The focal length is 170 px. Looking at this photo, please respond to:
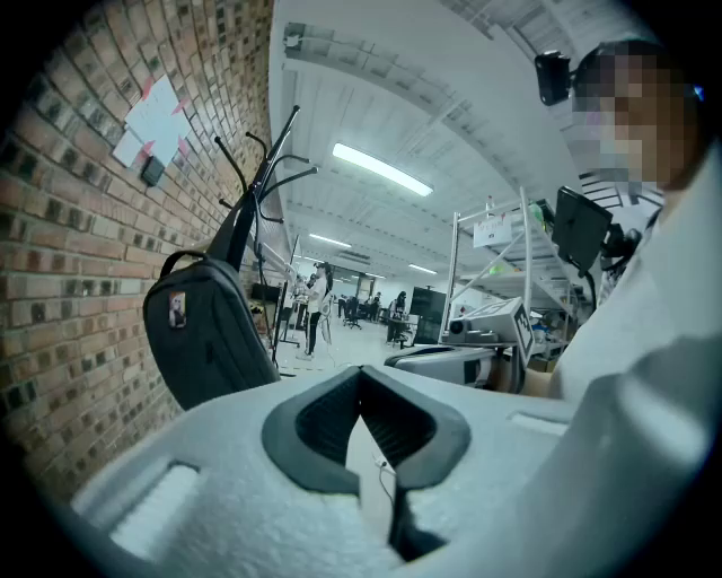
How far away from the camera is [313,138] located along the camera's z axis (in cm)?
170.3

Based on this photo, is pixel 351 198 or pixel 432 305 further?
pixel 432 305

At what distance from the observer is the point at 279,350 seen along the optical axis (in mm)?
2487

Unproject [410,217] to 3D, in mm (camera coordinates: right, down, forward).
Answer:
(912, -1298, 3006)

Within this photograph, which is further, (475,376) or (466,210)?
(466,210)

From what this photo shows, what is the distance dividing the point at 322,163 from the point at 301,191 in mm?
1019

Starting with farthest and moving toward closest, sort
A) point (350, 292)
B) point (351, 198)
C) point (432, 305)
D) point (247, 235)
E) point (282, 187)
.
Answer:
point (350, 292) > point (432, 305) > point (351, 198) > point (282, 187) > point (247, 235)

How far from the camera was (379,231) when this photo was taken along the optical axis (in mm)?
4106

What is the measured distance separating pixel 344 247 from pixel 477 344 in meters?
4.232

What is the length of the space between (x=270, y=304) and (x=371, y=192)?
7.671 feet

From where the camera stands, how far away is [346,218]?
3881 mm

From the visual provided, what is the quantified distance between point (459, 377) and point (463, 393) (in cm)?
6.5

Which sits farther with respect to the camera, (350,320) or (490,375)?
(350,320)

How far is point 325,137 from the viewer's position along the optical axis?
1.672 m

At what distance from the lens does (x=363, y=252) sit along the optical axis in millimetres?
4234

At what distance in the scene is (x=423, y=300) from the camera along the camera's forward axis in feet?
12.260

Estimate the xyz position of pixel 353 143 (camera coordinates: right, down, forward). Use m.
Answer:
(-0.096, -1.751, 1.734)

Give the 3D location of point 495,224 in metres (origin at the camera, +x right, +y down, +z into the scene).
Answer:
(0.961, -0.446, 0.995)

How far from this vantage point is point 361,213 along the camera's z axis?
353.3 cm

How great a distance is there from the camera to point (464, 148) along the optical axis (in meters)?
1.252

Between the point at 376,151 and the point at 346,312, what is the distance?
330.4 cm

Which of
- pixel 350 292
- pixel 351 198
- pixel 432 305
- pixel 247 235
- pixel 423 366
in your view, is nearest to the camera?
pixel 423 366

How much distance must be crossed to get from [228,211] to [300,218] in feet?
10.458
